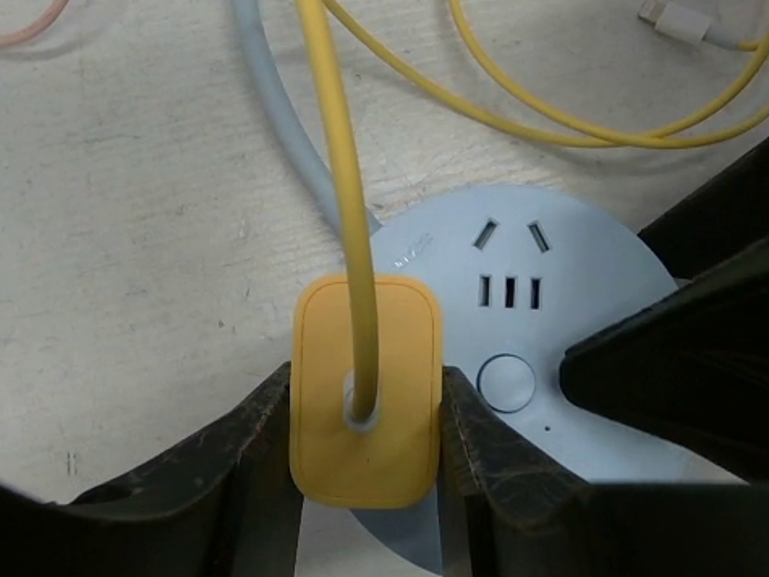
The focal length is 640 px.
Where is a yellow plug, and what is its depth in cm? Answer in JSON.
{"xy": [345, 465], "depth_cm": 11.6}
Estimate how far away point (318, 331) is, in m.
0.116
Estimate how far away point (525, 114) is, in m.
0.190
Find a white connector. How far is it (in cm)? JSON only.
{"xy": [675, 20], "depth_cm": 19.2}
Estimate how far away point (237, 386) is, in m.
0.184
